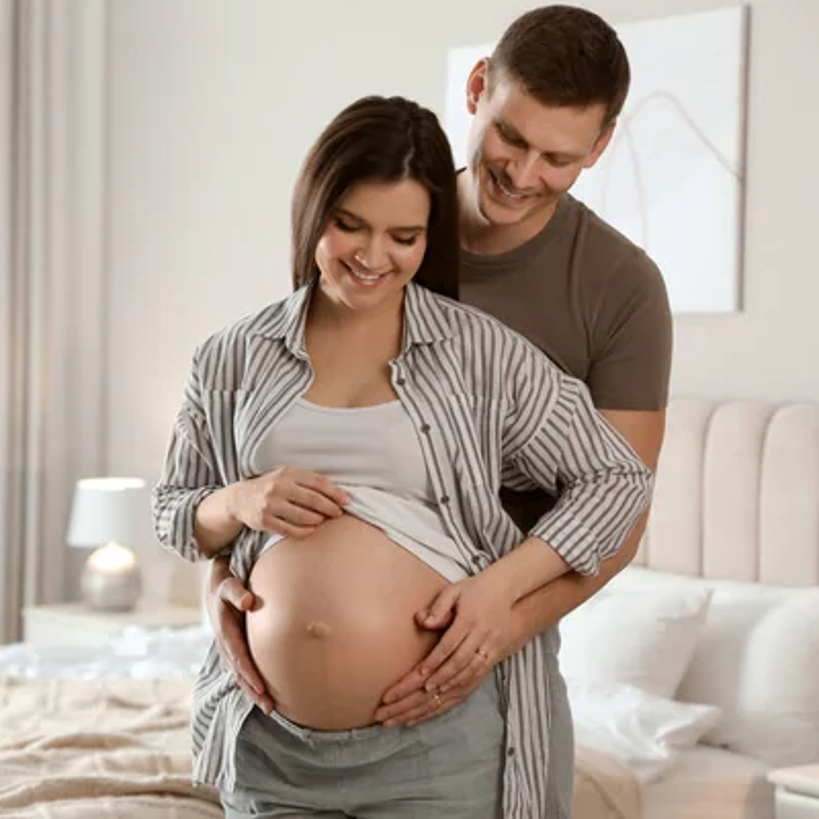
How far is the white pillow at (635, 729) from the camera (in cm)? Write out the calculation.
Opposite edges: (569, 688), (715, 724)
Physical size: about 28.9 cm
Apparent size = sqrt((715 - 569)^2 + (724 - 688)^2) = 150 px
Focal length: about 1720 px
Depth = focal length * physical size / apparent size = 1720 * 28.9 / 150 = 331.4 cm
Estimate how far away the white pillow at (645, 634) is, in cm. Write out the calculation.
Opposite edges: (559, 632), (701, 632)
Physical size: about 29.1 cm
Apparent size = 701 - 559 = 142 px
Depth = focal length * physical size / apparent size = 1720 * 29.1 / 142 = 352.5 cm
